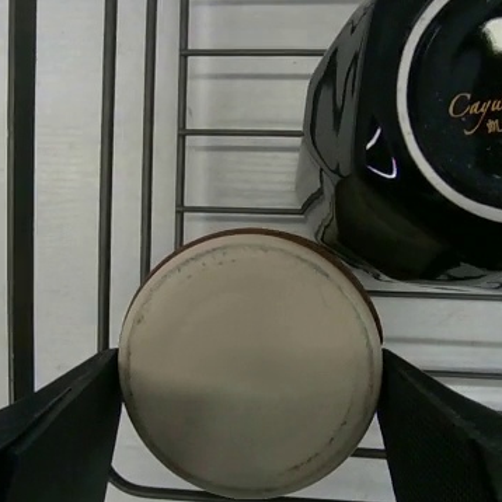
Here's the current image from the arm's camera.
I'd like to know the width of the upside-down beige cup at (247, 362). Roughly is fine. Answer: About 6 centimetres
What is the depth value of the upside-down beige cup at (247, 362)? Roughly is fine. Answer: About 13 centimetres
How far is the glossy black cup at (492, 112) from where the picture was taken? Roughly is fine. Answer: About 9 centimetres
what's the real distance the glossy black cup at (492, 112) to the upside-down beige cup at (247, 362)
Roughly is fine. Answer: About 7 centimetres
